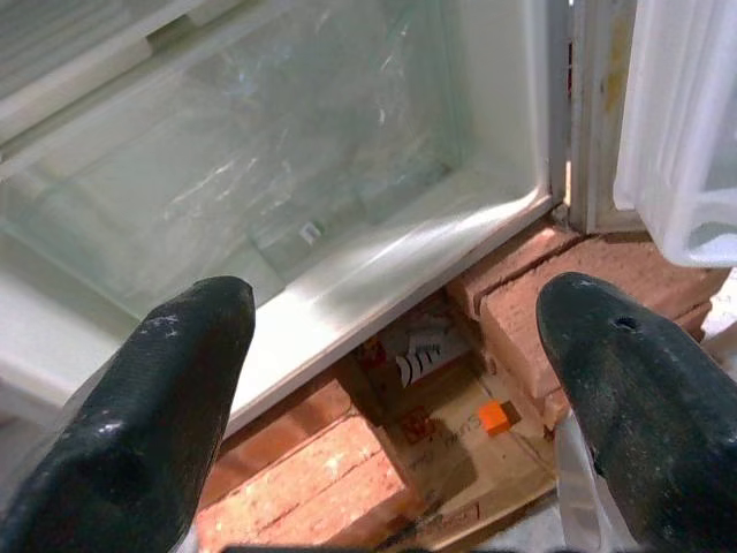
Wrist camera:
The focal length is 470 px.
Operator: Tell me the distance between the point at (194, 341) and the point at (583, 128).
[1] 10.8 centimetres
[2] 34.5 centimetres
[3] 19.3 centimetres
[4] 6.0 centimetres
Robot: 2
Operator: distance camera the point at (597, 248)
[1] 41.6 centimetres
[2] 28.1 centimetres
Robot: 1
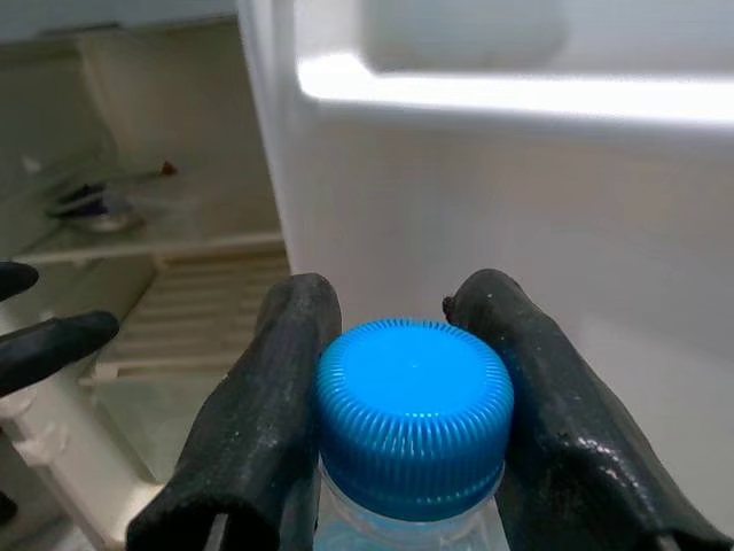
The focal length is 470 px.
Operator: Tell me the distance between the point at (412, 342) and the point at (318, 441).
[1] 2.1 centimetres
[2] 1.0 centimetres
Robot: 1
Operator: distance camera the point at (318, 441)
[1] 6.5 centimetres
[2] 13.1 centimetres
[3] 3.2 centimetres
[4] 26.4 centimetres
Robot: 1
